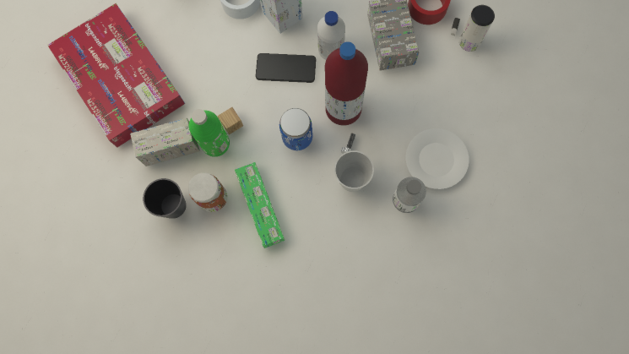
The depth of pixel (404, 62) is 1.41 meters.
The depth of the bottle at (409, 194) is 1.24 meters.
The depth of the cup at (354, 170) is 1.37 meters.
